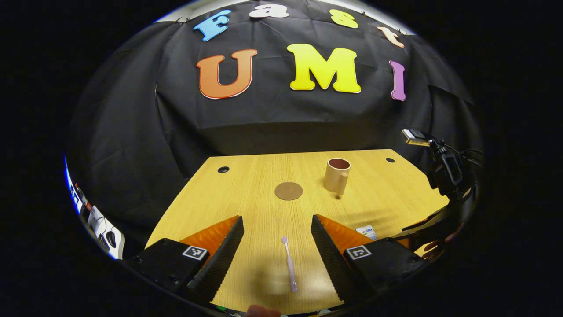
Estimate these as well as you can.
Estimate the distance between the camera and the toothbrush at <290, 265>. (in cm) 20.0 cm
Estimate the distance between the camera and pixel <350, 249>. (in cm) 6.6 cm
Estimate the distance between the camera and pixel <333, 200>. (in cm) 37.4 cm
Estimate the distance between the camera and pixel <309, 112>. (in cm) 64.8 cm
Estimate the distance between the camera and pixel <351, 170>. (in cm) 52.4 cm
